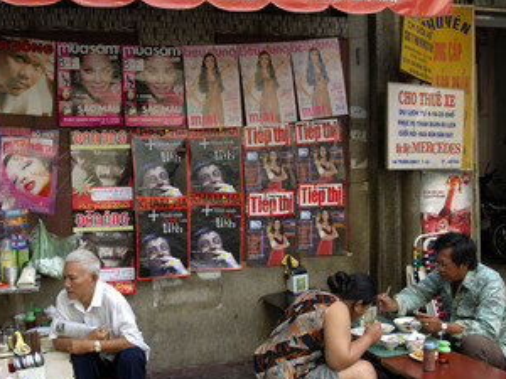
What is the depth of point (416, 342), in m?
2.741
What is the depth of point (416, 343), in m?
2.741
